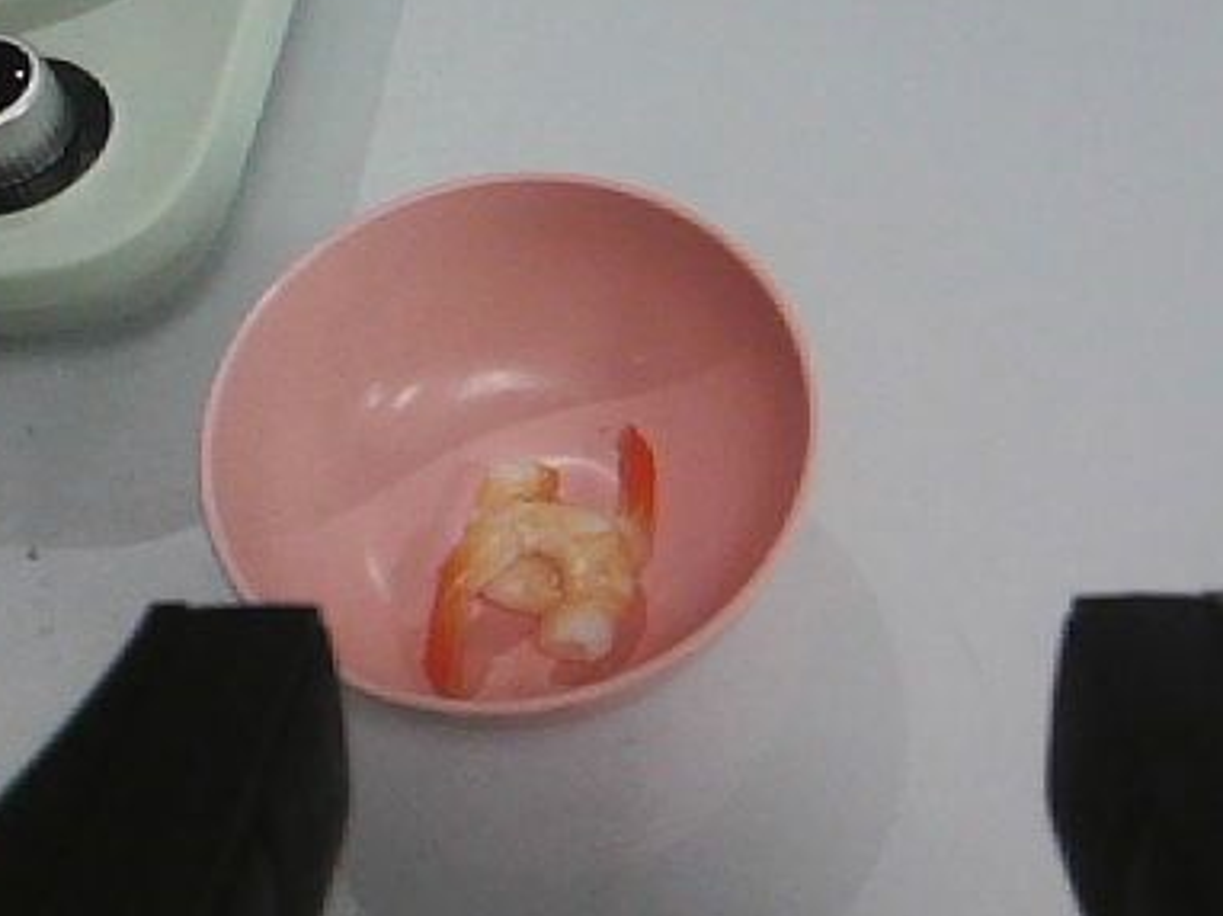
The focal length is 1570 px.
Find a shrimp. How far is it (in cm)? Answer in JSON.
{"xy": [549, 558], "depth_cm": 36.6}
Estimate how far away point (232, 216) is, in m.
0.451
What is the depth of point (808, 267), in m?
0.437
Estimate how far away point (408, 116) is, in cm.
47.3
